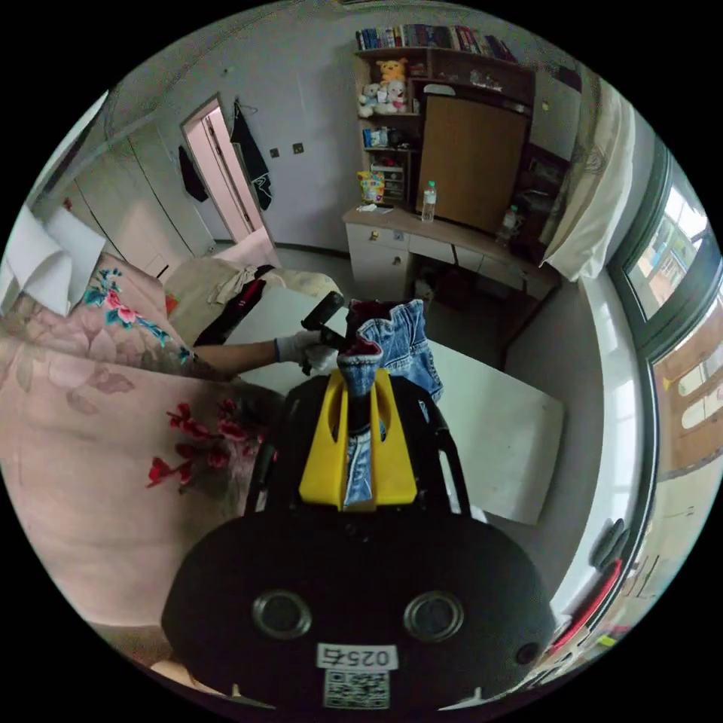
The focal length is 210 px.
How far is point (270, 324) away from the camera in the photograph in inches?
28.16

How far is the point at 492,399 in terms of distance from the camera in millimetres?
547

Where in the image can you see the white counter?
(504, 428)

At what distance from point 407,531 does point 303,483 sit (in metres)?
0.04

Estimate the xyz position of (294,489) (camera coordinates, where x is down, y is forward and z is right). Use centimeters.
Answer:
(3.9, 6.0, -2.2)

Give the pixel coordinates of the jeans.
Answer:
[396, 340]

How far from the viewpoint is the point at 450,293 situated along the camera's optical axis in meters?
1.45

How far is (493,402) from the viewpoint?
543 millimetres

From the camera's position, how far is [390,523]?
0.05 metres

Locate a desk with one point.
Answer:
[423,235]

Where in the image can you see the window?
(681,302)

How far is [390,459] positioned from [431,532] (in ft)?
0.10

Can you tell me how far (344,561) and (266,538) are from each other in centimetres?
2.1

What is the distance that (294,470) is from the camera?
2.58 inches

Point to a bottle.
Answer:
(428, 202)

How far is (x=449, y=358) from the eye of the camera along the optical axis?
61.0 centimetres

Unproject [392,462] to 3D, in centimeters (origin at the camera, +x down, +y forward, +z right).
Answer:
(3.2, 6.9, 1.0)

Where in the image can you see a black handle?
(324, 310)

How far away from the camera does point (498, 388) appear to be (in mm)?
558
